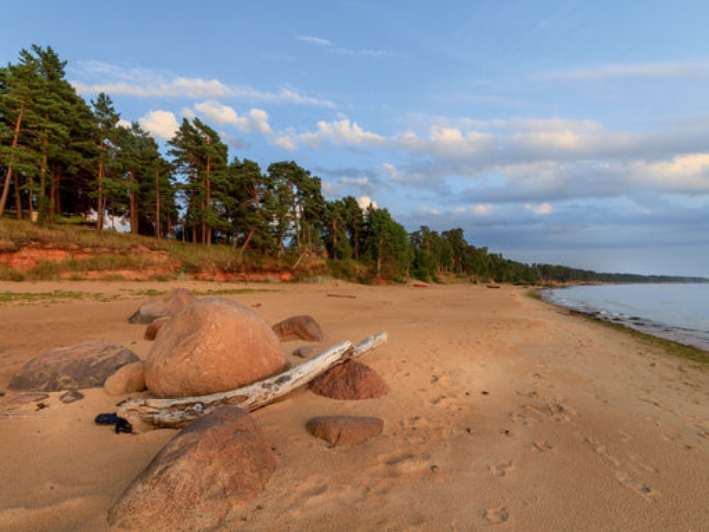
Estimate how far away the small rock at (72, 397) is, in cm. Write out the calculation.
Endpoints: (59, 400), (82, 393)
Real size ≈ 35.6 cm
Apparent size = sqrt((82 - 59)^2 + (400 - 393)^2) = 24 px
Focal length ≈ 310 px
Distance from the camera = focal length * real size / apparent size = 310 * 35.6 / 24 = 459.8 cm
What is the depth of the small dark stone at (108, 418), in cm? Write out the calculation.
Endpoints: (94, 418), (119, 418)
Real size ≈ 32.1 cm
Apparent size = 119 - 94 = 25 px
Distance from the camera = focal length * real size / apparent size = 310 * 32.1 / 25 = 398.0 cm
